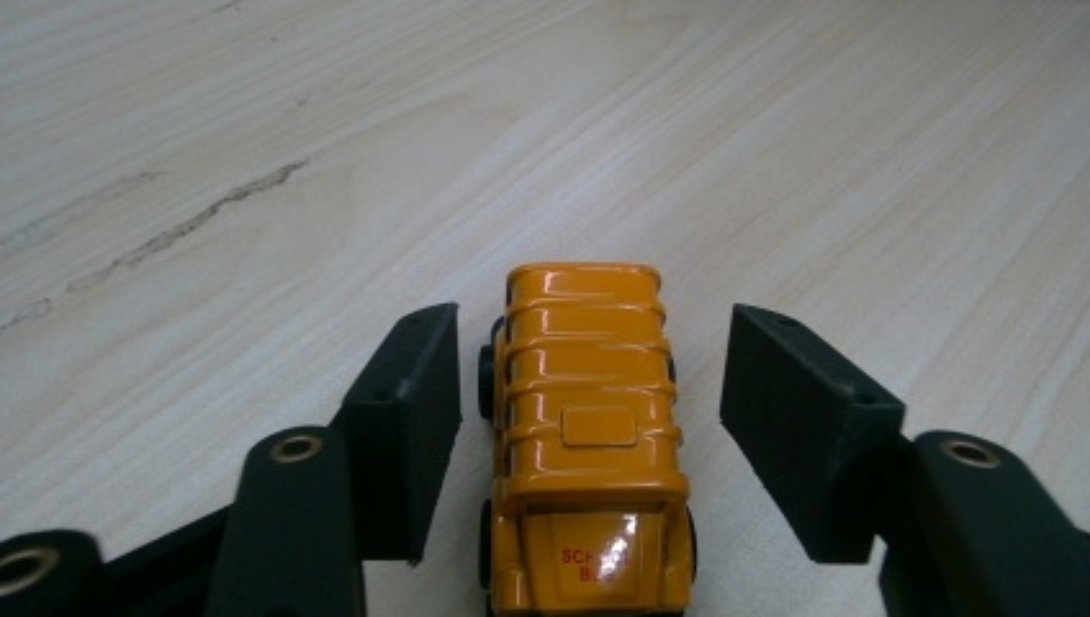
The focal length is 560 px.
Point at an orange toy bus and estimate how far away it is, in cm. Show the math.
Pixel: (589, 435)
Edges: (497, 439), (679, 439)
Size in the image = 679 - 497 = 182 px
Real size ≈ 2.7 cm
Depth = focal length × real size / size in the image = 560 × 2.7 / 182 = 8.3 cm
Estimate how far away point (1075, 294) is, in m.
0.152
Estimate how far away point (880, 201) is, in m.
0.164
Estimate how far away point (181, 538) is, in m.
0.061
